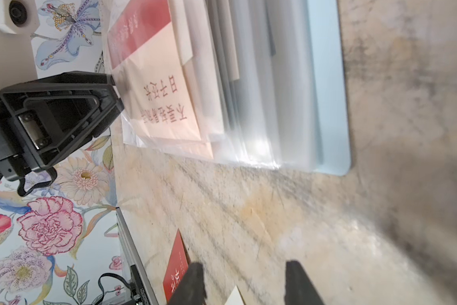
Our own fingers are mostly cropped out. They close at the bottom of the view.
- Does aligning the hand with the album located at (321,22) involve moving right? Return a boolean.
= true
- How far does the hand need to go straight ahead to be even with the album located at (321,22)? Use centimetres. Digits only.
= 4.8
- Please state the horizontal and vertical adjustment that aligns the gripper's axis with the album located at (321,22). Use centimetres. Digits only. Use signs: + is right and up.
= (2.9, 7.6)
